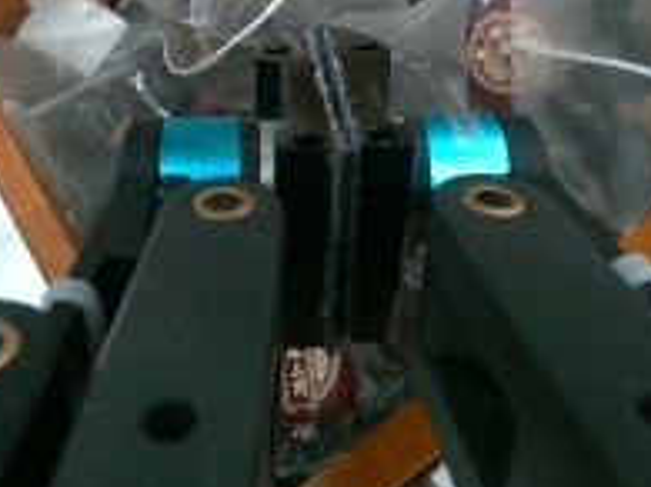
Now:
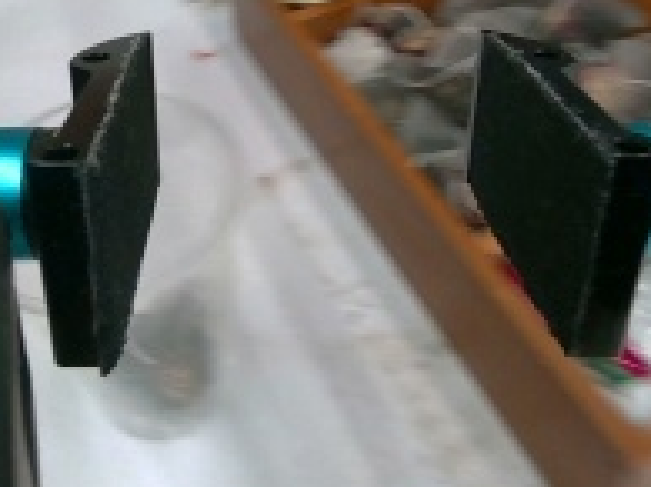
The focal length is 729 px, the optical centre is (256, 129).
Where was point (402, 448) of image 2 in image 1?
out of view
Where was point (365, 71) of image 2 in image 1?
[88, 63]
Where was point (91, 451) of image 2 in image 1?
out of view
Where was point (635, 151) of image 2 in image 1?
on the gripper
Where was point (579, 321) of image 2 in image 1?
on the gripper
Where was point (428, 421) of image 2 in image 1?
out of view
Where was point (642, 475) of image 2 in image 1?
out of view
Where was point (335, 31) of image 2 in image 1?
out of view
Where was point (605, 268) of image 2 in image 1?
on the gripper
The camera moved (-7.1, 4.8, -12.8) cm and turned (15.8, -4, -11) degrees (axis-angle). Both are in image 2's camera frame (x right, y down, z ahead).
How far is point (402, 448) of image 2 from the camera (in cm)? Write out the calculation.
Same point in image 1: out of view, so can't triangulate
Depth by eye ≈ 21.8 cm
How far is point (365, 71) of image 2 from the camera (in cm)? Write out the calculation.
Same point in image 1: (88, 63)
Lens distortion: small
Without the rotation = (88, 63) rotated by (-15.8, 4, 11) degrees = (136, 238)
Disparity in x = 136 - 365 = -229 px
Pixels from centre = 136 - 256 = -120 px
Depth = (focal length * move right - pixels from centre * move ahead) / disparity = (729 * (-7.1) - (-120) * (-12.8)) / (-229) = (-5175.9 - 1536) / (-229) = -6711.9 / (-229) = 29.3 cm
